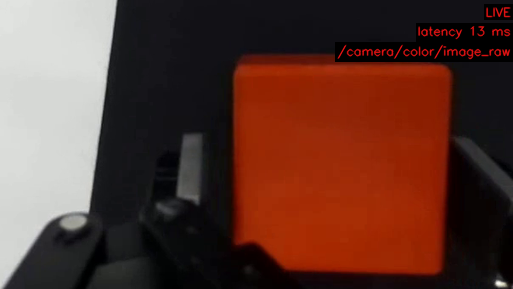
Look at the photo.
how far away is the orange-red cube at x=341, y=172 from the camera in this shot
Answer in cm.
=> Approximately 14.0 cm.
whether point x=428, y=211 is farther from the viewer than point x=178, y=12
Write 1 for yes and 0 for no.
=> 0
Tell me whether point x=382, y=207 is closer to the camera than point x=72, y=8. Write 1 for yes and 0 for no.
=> 1
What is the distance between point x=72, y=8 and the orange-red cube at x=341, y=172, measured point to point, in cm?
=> Approximately 10.2 cm.
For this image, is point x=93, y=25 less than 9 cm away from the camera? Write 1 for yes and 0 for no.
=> 0
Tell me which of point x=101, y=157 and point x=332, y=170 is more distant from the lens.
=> Point x=101, y=157.
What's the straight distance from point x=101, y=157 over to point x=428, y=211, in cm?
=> Approximately 10.4 cm.
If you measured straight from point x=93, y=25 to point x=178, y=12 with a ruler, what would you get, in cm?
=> Approximately 2.8 cm.
